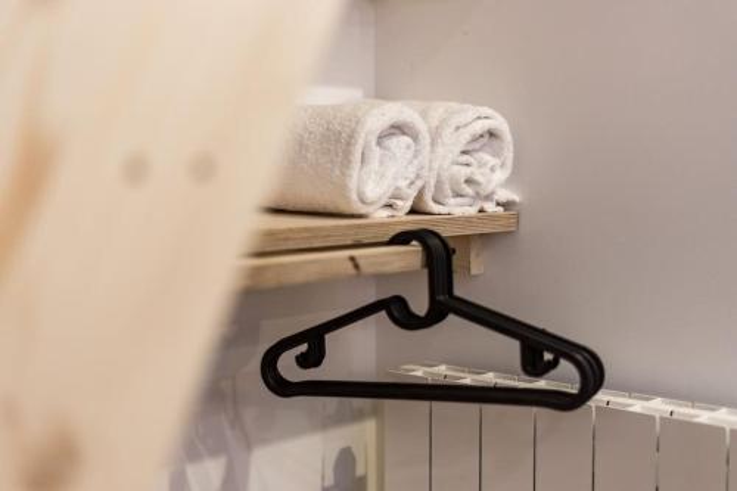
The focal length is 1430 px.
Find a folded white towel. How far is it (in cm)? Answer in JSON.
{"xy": [354, 159], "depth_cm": 168.6}
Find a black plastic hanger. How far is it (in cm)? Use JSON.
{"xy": [429, 319], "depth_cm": 165.8}
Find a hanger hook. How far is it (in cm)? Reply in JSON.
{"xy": [434, 279], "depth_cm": 165.3}
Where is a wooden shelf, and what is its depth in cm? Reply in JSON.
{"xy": [357, 245], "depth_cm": 171.1}
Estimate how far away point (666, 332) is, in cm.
182.9
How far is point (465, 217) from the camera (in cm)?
185.0
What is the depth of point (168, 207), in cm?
90.5
